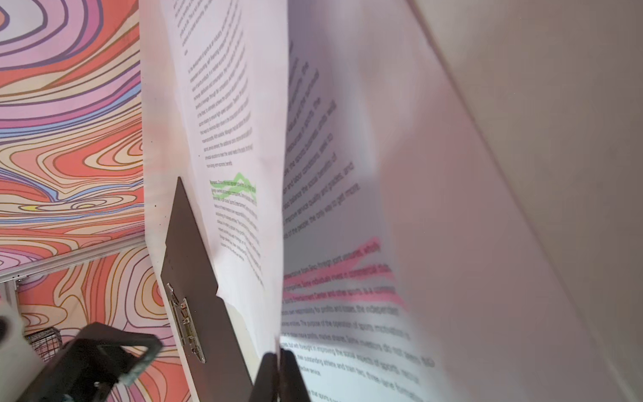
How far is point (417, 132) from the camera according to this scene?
0.080 m

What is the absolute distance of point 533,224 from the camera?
0.227 feet

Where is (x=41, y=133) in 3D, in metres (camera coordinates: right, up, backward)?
(-0.464, 0.105, -0.405)

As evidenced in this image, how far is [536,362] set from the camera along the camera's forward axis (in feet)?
0.247

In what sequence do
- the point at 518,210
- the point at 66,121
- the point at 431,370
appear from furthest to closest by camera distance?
the point at 66,121
the point at 431,370
the point at 518,210

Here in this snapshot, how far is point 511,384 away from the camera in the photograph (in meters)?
0.081

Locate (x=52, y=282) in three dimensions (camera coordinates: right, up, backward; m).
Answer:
(-0.807, -0.230, -0.736)

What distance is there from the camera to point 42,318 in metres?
0.694

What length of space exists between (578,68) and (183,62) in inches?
8.82

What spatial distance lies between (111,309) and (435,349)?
1.013 meters

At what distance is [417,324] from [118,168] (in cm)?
68.0

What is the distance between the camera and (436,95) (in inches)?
2.97

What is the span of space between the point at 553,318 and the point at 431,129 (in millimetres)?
47

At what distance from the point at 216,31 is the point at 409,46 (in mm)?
105

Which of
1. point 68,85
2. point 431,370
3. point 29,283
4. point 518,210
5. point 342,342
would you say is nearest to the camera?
point 518,210

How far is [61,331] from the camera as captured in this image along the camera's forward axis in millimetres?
707

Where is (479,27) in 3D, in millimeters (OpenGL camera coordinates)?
(33, 34, -67)

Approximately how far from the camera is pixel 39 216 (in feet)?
1.870

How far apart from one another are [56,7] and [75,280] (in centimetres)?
79.6

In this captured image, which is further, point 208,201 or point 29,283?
point 29,283

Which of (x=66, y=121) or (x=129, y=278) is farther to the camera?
(x=129, y=278)

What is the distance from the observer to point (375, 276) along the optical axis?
10.7 cm

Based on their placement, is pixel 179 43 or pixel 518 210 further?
pixel 179 43
